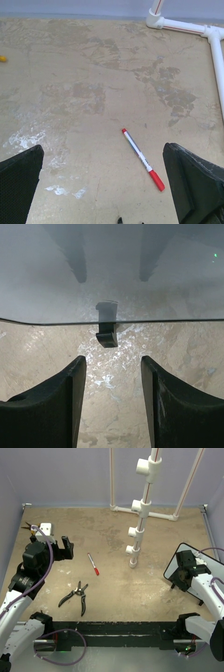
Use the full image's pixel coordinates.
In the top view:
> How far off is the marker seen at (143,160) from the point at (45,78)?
28.1 cm
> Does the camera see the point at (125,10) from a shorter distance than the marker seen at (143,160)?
no
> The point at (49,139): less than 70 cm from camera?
yes
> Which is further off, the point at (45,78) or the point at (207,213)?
the point at (45,78)
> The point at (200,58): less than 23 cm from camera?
no
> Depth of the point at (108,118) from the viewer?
43.5 cm
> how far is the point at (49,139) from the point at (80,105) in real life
9.6 cm
